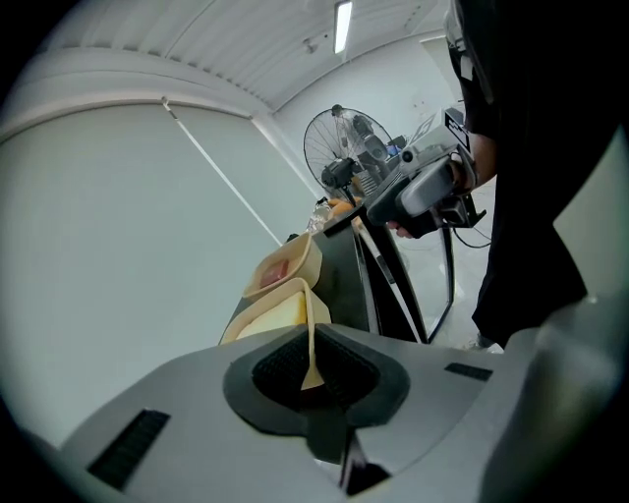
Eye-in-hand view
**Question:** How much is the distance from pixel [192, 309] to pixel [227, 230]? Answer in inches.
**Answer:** 20.7 inches.

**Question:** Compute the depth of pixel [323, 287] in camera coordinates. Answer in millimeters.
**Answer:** 217 millimeters.

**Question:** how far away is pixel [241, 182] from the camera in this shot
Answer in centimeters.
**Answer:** 115.9 centimeters.

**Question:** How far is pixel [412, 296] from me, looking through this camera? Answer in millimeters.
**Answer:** 463 millimeters.

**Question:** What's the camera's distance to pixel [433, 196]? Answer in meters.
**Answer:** 0.116 meters.

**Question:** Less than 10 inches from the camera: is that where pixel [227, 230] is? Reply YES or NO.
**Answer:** NO.

